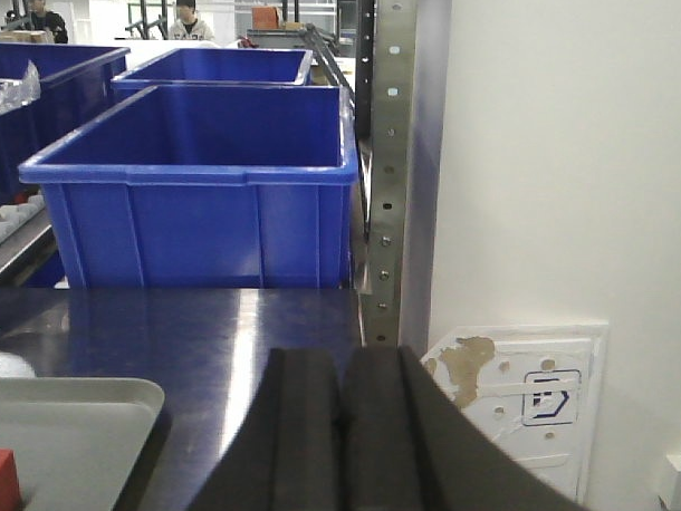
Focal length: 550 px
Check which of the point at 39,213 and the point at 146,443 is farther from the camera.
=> the point at 39,213
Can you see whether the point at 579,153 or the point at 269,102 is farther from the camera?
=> the point at 269,102
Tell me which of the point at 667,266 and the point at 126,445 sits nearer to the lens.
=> the point at 126,445
